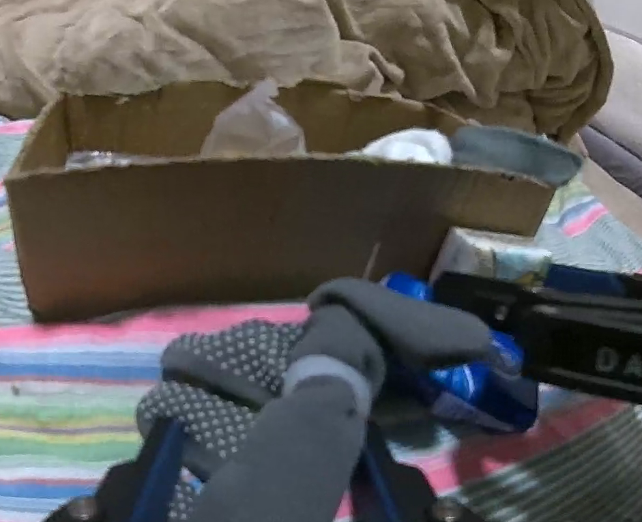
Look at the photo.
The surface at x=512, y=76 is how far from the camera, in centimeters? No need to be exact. 50 centimeters
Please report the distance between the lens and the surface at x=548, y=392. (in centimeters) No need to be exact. 17 centimeters
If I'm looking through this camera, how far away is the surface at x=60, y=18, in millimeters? 371 millimeters
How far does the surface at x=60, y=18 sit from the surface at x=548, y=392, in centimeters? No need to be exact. 58 centimeters
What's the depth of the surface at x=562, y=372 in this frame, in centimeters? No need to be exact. 9 centimeters
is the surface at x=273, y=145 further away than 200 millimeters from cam no
